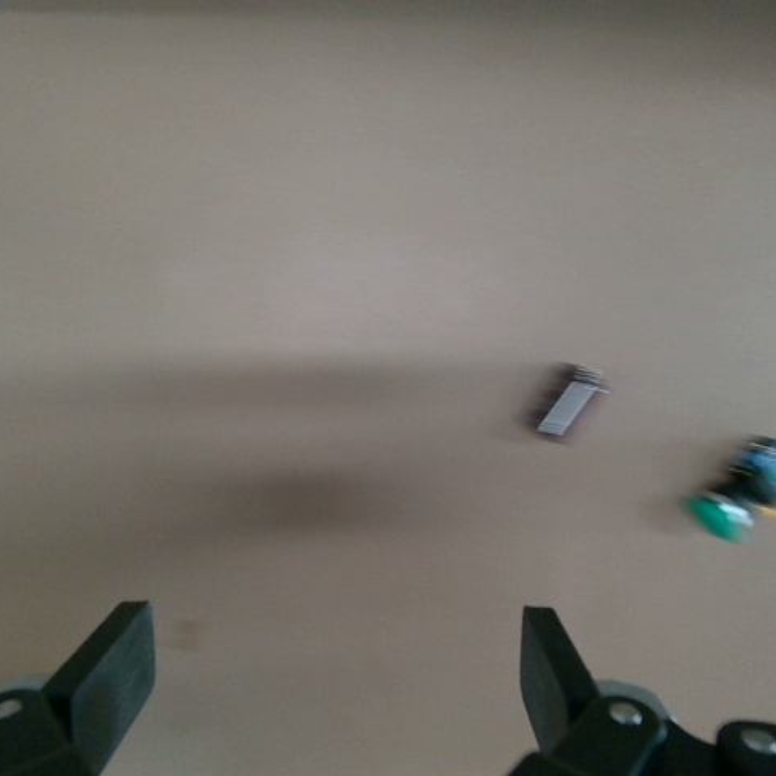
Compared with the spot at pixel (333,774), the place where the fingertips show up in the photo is higher.
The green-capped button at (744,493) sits 38.8 cm from the gripper's fingertips.
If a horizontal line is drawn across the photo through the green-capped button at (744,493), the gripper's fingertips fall below it.
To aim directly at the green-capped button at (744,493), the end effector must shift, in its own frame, down.
